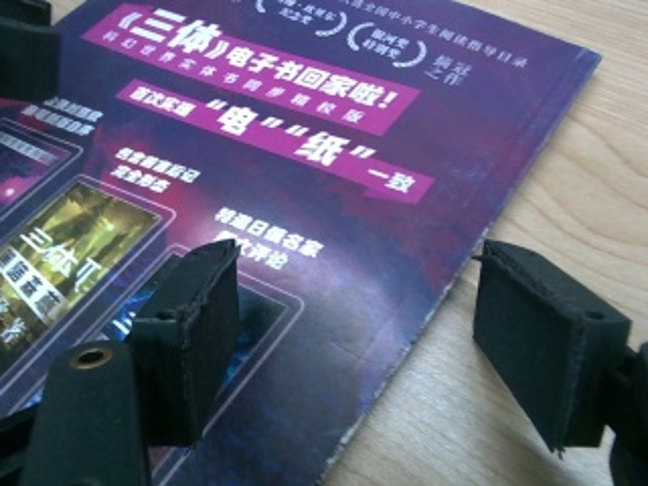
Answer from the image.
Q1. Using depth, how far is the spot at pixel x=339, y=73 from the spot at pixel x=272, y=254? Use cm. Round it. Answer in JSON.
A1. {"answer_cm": 7}

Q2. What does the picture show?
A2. A purple book or magazine with Chinese text lies on a light wooden surface, with black gripper jaws in the foreground.

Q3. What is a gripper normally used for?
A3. It is used for grasping and holding objects.

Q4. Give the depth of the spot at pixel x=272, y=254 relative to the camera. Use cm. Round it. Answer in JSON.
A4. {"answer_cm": 11}

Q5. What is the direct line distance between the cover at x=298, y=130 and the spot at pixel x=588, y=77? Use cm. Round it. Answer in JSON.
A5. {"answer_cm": 9}

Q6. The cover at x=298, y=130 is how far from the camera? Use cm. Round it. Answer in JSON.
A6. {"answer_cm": 14}

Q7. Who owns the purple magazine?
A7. Can't tell from the photo.

